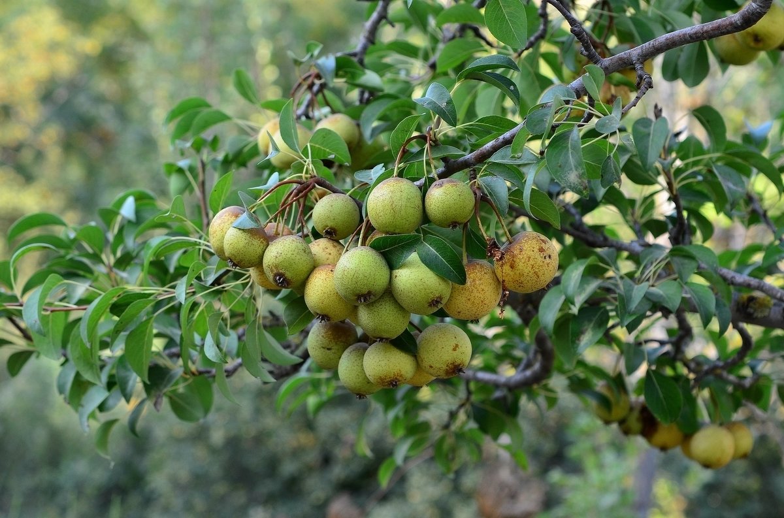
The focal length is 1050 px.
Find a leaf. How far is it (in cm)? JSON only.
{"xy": [568, 161], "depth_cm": 72.6}
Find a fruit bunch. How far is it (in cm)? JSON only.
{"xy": [371, 277], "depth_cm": 70.5}
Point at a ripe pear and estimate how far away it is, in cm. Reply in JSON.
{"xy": [526, 262], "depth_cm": 74.4}
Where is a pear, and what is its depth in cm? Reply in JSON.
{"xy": [419, 287], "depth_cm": 71.6}
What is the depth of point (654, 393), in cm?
105.0
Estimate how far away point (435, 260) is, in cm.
71.3
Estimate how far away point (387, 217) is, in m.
0.717
